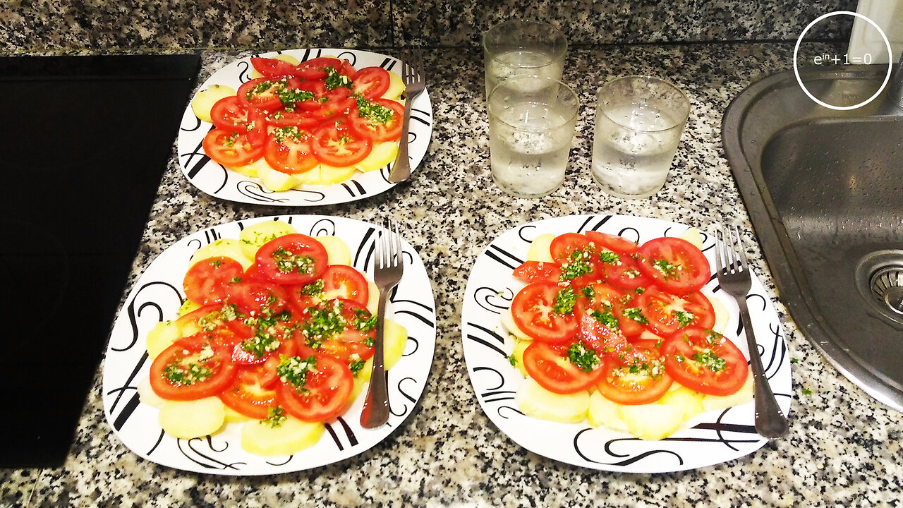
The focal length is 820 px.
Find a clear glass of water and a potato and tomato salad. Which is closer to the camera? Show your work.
Clear glass of water: at (637, 135), depth ≈ 73.4 cm
Potato and tomato salad: at (267, 340), depth ≈ 63.8 cm
Comparison: 63.8 < 73.4
Closer to the camera: potato and tomato salad
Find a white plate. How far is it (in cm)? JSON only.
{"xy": [228, 440], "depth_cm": 60.0}
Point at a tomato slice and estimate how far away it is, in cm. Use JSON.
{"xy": [705, 362], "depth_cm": 61.6}
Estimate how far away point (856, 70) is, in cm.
91.1
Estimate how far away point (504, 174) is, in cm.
79.0
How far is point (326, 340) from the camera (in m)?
0.642
